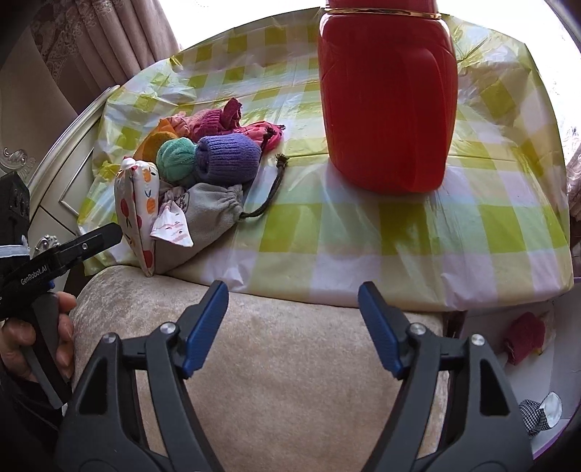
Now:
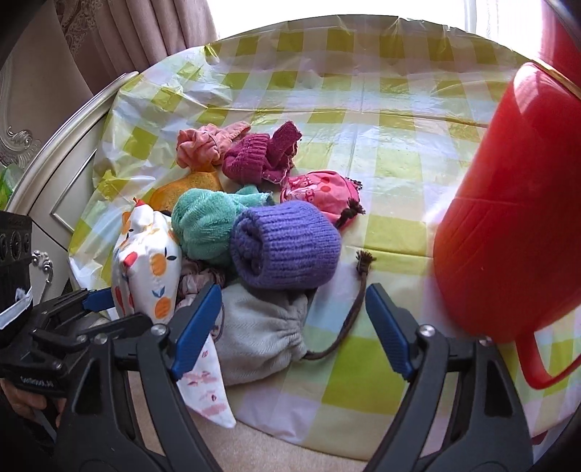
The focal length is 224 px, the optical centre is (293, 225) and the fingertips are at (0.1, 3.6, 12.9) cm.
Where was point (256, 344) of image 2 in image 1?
[207, 204]
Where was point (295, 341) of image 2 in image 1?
[233, 203]
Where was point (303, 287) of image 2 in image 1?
[237, 175]
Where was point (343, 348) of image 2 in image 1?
[270, 211]
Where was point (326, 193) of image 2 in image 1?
[256, 131]
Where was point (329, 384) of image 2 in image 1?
[263, 237]
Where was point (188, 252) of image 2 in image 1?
[167, 176]
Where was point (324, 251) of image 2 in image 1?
[244, 150]
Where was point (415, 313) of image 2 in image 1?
[319, 184]
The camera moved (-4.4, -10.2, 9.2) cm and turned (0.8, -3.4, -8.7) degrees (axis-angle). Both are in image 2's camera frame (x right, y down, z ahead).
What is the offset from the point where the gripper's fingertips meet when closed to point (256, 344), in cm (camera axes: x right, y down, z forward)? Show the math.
Same point in image 1: (207, 204)
Lens distortion: too large to triangulate
Estimated depth: about 12.2 cm
Right of the camera: about -2.3 cm
Down from the camera: about 7.3 cm
Offset = (right, down, depth) - fingertips = (-2.3, 7.3, 12.2) - (0.1, 3.6, 12.9) = (-2.4, 3.7, -0.7) cm
Between the fingers? no
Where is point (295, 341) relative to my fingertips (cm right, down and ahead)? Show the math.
Same point in image 1: (233, 203)
Lens distortion: too large to triangulate
Estimated depth: about 13.1 cm
Right of the camera: about 0.1 cm
Down from the camera: about 7.5 cm
Offset = (right, down, depth) - fingertips = (0.1, 7.5, 13.1) - (0.1, 3.6, 12.9) = (0.0, 3.9, 0.2) cm
Between the fingers? no
